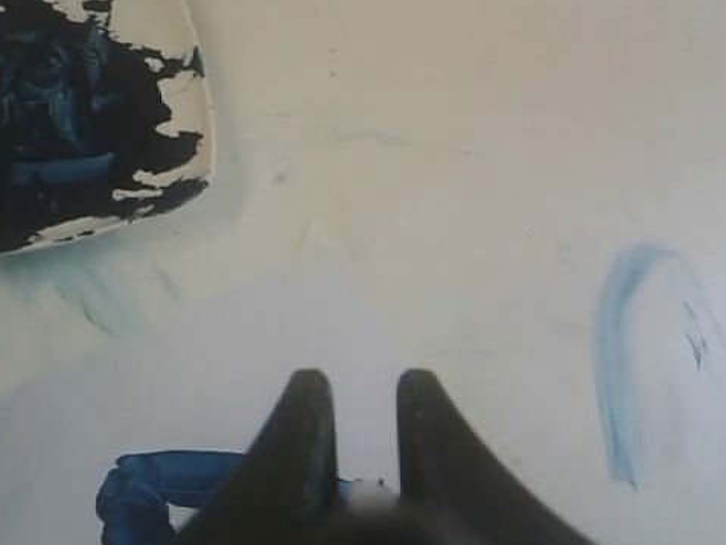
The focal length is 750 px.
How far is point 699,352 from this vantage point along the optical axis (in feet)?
1.42

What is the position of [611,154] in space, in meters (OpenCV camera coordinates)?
(0.166, -0.079, 0.502)

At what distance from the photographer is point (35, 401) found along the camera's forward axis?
0.37 meters

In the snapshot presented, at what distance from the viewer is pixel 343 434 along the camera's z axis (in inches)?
14.97

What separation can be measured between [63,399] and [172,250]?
9.8 cm

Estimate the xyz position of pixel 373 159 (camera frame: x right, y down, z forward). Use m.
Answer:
(0.007, -0.072, 0.474)

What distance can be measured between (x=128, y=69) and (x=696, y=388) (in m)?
0.39

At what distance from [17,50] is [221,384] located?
0.871 feet

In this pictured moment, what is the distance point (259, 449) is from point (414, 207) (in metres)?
0.37

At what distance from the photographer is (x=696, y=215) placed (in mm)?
484

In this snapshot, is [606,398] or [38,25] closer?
[606,398]

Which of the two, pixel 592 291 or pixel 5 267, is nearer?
pixel 5 267

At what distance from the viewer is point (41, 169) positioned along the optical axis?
43.1 centimetres

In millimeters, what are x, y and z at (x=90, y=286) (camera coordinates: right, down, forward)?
(-146, 8, 403)

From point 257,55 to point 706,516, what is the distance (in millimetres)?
382

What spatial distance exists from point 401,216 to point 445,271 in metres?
0.04

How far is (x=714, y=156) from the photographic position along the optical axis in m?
0.51

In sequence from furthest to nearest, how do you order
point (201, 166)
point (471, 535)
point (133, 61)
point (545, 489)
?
point (133, 61), point (201, 166), point (545, 489), point (471, 535)

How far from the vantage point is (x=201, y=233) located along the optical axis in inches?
16.89

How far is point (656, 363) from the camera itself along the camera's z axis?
0.42m

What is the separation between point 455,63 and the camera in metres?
0.53

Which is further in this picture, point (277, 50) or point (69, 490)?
point (277, 50)

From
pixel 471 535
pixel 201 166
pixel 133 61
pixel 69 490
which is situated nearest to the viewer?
pixel 471 535
